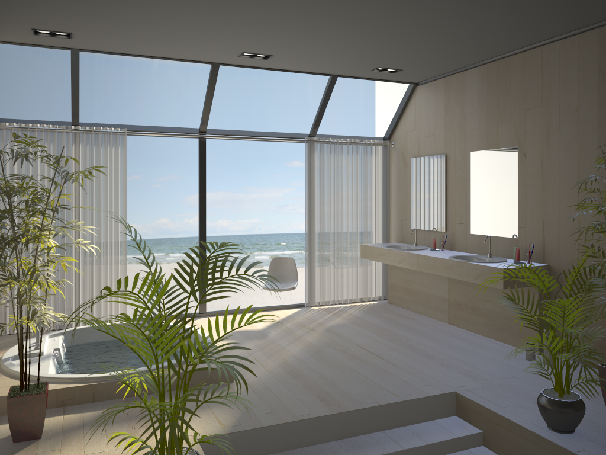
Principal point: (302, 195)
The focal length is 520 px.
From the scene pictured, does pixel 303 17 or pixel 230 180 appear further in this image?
pixel 230 180

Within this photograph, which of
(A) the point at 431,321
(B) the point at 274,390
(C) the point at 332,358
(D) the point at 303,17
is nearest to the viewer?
(B) the point at 274,390

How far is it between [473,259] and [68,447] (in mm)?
3833

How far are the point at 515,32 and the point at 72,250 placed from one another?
15.3 ft

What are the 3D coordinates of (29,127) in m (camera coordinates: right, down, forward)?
(-2.71, -0.68, 5.19)

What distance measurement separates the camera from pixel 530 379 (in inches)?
156

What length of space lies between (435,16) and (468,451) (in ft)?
10.1

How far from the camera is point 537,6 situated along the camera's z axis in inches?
150

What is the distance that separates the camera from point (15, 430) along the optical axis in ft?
9.61

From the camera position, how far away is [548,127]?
4.61 meters

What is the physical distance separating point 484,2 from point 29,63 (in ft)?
44.8

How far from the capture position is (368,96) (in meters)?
17.0

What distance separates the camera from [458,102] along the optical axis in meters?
5.70

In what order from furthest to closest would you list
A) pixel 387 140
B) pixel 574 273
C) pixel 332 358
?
pixel 387 140 → pixel 332 358 → pixel 574 273

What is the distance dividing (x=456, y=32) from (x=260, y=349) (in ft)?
10.6

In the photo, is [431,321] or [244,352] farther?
[431,321]

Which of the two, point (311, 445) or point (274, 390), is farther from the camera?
point (274, 390)

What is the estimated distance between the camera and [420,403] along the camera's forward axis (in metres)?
3.59

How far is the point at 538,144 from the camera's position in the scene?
4.71m

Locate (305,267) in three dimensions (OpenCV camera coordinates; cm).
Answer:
(3, 87, 638)

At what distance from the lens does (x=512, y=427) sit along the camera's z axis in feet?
10.6

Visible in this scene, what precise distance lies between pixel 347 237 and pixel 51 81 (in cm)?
1144

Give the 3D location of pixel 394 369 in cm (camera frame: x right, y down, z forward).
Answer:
(73, 138, 418)
